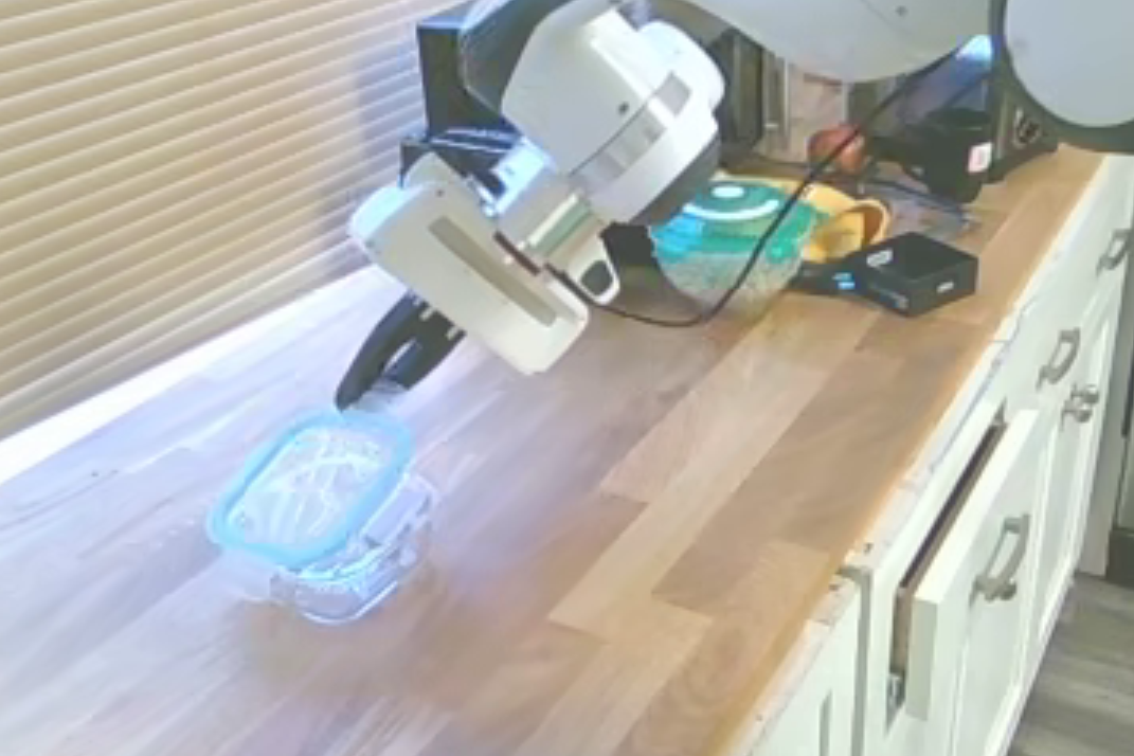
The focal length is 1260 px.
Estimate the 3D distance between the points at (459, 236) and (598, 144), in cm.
14.5
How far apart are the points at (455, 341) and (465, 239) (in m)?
0.09
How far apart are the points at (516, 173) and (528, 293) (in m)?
0.10
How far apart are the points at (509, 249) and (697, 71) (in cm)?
17.4
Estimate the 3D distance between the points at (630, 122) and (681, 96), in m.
0.04
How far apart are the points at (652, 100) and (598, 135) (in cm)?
4.0
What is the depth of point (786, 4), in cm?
59.7
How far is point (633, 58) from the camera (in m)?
0.76
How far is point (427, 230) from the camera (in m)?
0.84
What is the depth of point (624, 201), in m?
0.77
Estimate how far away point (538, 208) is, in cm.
84.7
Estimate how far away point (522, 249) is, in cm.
86.7
